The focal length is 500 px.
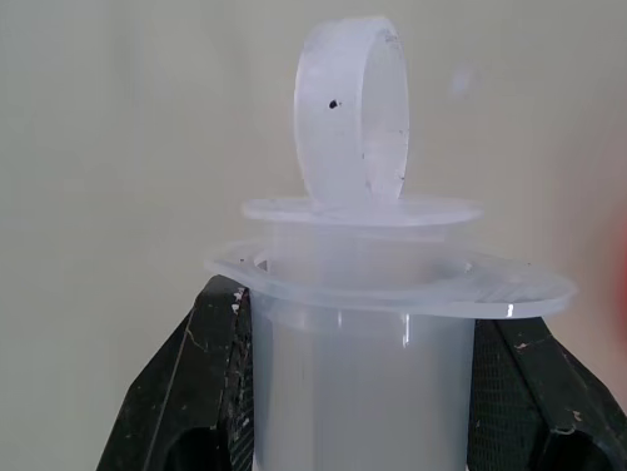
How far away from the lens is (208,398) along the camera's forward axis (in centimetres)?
6.2

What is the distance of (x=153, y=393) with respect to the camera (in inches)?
2.51

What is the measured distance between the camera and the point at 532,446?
6.2 centimetres

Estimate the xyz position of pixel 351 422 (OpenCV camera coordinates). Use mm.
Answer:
(6, 29, 74)

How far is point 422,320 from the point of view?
0.07 metres

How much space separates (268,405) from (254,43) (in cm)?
8.1

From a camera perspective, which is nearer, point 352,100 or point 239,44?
point 352,100

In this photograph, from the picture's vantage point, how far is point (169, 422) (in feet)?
0.20

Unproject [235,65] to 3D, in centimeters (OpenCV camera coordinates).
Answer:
(-1.8, -3.9, 11.3)

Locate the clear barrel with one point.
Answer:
(356, 365)

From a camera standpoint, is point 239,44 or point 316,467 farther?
point 239,44

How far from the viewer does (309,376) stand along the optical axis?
76 mm

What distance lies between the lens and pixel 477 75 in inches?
4.81

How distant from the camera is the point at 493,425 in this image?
70 millimetres

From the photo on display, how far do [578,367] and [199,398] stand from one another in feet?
0.17

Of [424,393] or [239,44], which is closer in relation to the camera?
[424,393]

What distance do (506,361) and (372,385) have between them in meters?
0.02

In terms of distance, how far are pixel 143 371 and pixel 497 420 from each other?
50 millimetres
